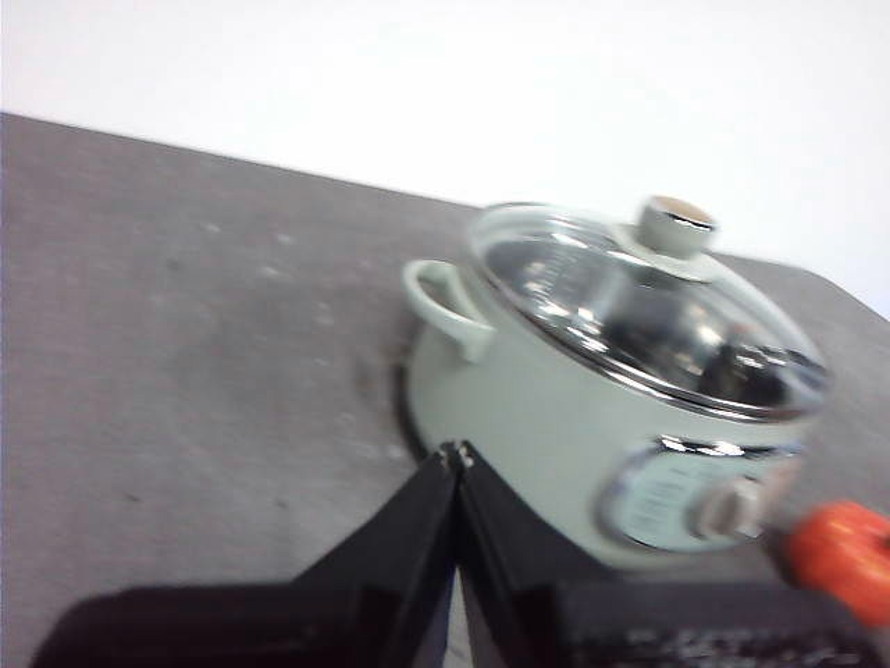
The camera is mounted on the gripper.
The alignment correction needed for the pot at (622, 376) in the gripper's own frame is 8 centimeters right and 5 centimeters down.
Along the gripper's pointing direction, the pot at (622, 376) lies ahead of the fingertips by 16 centimeters.
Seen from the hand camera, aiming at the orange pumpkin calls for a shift down.
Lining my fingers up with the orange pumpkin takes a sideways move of 24 centimeters right.
